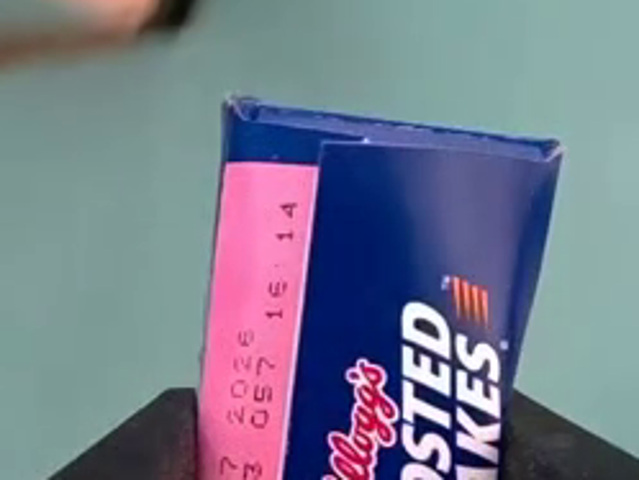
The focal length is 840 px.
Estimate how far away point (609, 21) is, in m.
0.271
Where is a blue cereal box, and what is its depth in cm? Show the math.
Location: (381, 227)
Endpoints: (201, 391), (505, 425)
Apparent size = sqrt((505 - 201)^2 + (425 - 391)^2) = 306 px
Physical size: about 3.5 cm
Distance = focal length * physical size / apparent size = 840 * 3.5 / 306 = 9.6 cm
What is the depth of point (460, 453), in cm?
9.5
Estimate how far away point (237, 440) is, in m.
0.097
